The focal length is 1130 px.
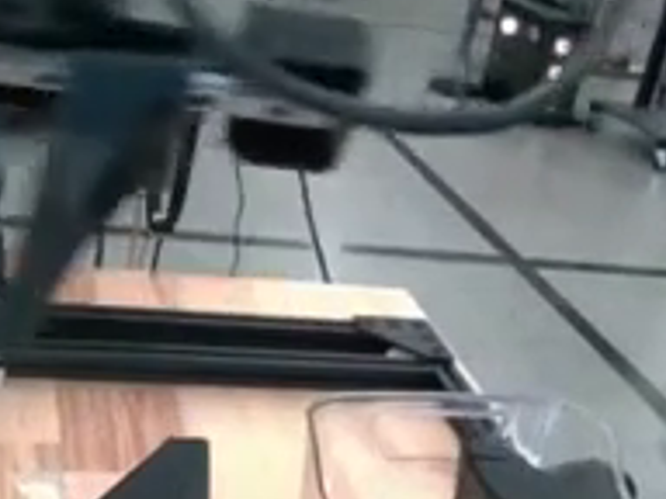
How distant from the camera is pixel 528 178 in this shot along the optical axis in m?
4.374

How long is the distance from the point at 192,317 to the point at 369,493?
0.209 m

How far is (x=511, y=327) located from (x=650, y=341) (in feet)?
1.368

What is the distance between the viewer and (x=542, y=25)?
16.402 ft

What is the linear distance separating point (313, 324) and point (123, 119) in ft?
1.908

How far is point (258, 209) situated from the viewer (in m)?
3.469

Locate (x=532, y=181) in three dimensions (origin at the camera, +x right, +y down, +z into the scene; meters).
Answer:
(0.737, -0.250, 4.338)

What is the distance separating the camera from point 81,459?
2.120 ft

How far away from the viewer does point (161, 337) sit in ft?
2.586

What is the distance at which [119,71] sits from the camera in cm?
26.7

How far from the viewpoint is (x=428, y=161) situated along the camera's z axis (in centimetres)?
433.0

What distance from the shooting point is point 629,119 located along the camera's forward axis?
498.2cm

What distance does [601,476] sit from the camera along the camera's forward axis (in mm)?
685

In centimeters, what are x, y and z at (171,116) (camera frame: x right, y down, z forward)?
(-4.0, -3.3, 27.7)

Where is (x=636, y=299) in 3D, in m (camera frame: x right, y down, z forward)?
(0.899, 0.154, 3.466)
